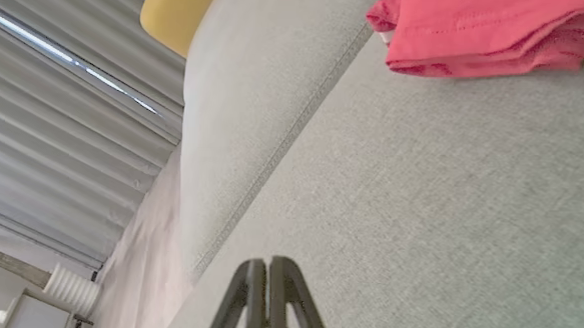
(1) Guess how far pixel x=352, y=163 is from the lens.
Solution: roughly 304 mm
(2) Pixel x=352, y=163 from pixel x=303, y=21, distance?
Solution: roughly 435 mm
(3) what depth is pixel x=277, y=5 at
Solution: roughly 922 mm
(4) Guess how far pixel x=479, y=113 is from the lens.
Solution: roughly 233 mm
